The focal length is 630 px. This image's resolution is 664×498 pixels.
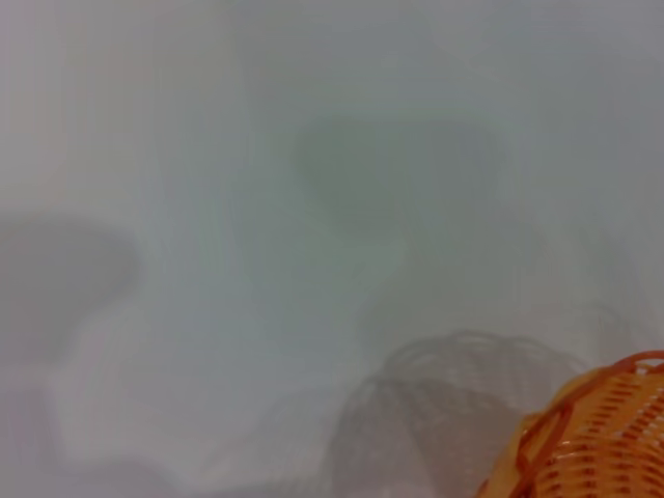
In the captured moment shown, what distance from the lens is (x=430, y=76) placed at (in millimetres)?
321

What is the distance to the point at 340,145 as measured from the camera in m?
0.284

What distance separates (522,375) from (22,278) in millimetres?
210

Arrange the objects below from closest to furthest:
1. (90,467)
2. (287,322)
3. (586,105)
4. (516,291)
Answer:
1. (90,467)
2. (287,322)
3. (516,291)
4. (586,105)

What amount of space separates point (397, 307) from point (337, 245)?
3.7 cm

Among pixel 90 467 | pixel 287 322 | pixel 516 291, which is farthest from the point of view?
pixel 516 291

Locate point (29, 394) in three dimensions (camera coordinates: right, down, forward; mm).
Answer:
(-93, 45, 200)

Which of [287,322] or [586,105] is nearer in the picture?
[287,322]

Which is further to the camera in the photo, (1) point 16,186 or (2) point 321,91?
(2) point 321,91

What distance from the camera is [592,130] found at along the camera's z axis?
1.195 feet

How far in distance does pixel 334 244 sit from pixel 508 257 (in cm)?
9.4

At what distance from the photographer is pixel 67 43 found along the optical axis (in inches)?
9.50

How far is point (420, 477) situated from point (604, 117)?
242mm

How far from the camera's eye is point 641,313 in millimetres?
335

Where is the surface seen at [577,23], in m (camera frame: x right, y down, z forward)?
(0.153, -0.139, 0.388)

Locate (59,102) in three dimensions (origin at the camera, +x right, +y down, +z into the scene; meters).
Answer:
(-0.097, -0.055, 0.233)

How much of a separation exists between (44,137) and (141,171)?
0.114 ft

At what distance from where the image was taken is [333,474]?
0.236m

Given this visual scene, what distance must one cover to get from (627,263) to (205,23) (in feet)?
0.811

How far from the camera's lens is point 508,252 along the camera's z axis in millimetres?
308

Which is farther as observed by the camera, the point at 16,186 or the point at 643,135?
the point at 643,135

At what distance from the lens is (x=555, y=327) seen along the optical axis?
30.6 cm

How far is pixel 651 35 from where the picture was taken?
42.1 cm
